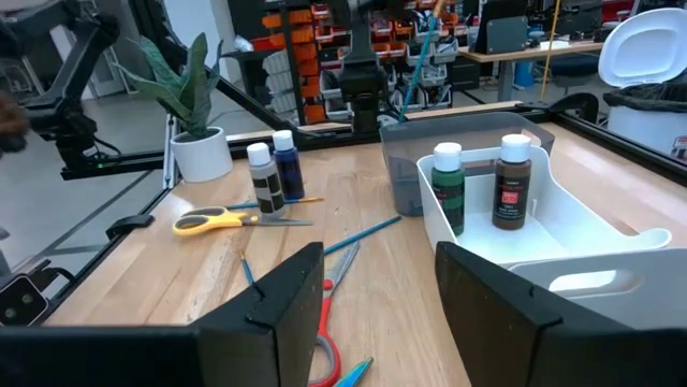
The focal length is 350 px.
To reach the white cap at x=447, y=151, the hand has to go right.
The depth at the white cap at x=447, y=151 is 0.348 metres.
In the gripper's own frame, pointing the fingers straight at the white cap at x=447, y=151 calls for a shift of 0.095 metres to the right and 0.026 metres down.
